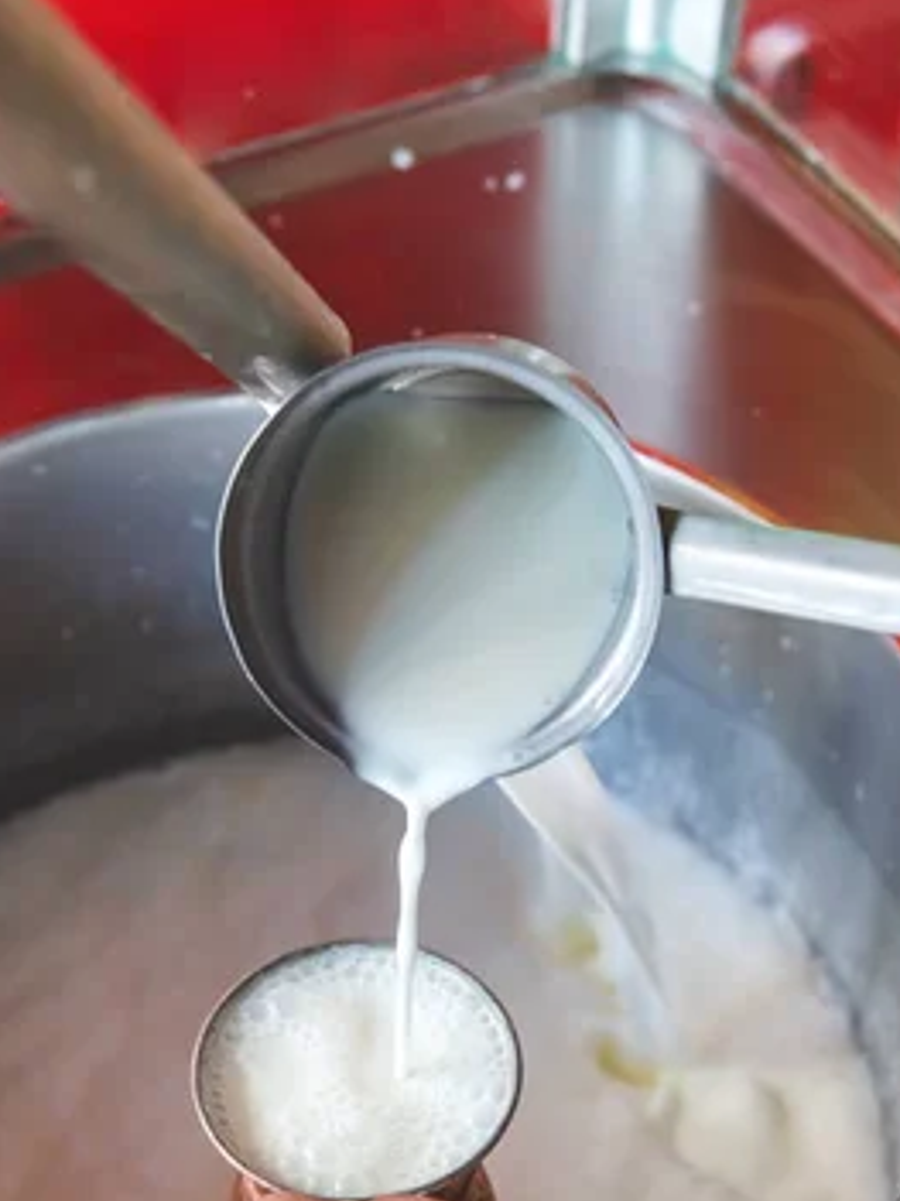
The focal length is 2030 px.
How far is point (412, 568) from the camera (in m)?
0.635
